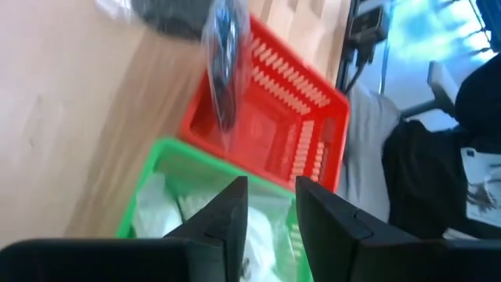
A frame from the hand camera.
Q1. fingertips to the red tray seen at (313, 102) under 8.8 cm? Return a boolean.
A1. false

